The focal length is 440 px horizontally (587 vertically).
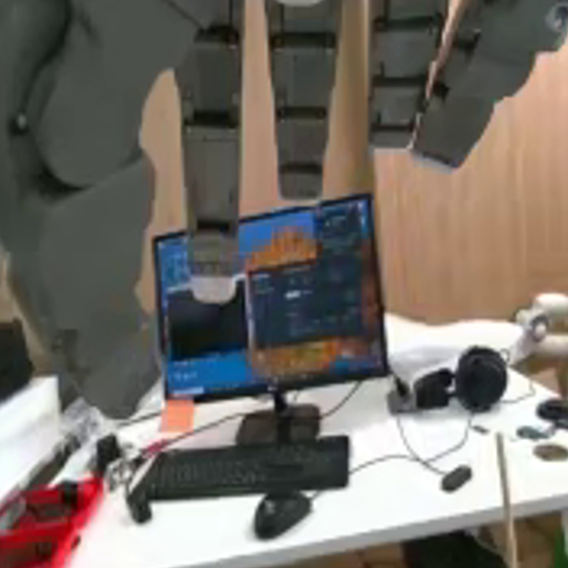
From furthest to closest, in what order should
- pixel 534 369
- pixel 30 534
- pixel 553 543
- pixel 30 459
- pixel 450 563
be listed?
1. pixel 534 369
2. pixel 553 543
3. pixel 30 459
4. pixel 450 563
5. pixel 30 534

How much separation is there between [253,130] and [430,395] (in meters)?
1.90

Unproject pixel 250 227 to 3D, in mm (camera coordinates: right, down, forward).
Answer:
(-81, -101, 1060)

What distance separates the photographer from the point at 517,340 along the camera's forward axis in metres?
1.12

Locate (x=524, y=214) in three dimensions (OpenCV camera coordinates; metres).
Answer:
(1.392, -0.302, 2.582)

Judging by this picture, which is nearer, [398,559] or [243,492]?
[243,492]

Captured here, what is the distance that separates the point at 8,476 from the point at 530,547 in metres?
1.77

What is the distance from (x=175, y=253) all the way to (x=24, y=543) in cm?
55.2

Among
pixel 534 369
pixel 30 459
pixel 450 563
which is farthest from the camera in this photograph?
pixel 534 369

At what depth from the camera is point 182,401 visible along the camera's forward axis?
1055 millimetres

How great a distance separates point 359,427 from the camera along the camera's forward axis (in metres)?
1.00

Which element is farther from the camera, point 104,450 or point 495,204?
point 495,204

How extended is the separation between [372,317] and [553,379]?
4.675 ft

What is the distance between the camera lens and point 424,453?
0.86m

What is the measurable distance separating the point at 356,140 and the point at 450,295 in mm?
874

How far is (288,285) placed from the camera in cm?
104.3

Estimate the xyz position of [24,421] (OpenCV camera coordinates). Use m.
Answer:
(-0.671, 0.267, 1.115)

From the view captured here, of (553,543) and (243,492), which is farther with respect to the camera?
(553,543)

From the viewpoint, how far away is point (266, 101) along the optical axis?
261.5 centimetres

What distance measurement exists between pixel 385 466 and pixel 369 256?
1.178ft

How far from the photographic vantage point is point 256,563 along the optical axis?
2.200 ft

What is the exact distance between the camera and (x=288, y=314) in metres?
1.04

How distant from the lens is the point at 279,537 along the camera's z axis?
69.7 centimetres
